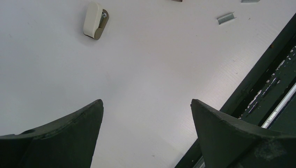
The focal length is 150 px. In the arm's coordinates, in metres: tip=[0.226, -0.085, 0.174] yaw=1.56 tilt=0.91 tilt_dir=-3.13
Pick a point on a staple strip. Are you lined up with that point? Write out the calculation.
Staple strip: pixel (226, 18)
Where the gripper would land if lowered straight down: (150, 95)
Offset right in the picture ~ 0.163 m
Offset up in the picture ~ 0.163 m
Picture right, in the arm's axes = (cos(yaw), sin(yaw)) = (cos(1.56), sin(1.56)) = (0.011, 1.000)
Picture up, in the arm's axes = (-sin(yaw), cos(yaw)) = (-1.000, 0.011)
Move = offset right * picture right + offset up * picture up = 0.163 * (0.011, 1.000) + 0.163 * (-1.000, 0.011) = (-0.161, 0.165) m
New position = tip + move = (0.226, -0.085) + (-0.161, 0.165) = (0.065, 0.080) m
Length of the move = sqrt((-0.161)**2 + 0.165**2) = 0.231 m
Lined up (within 0.02 m)? 0.231 >= 0.02, so no
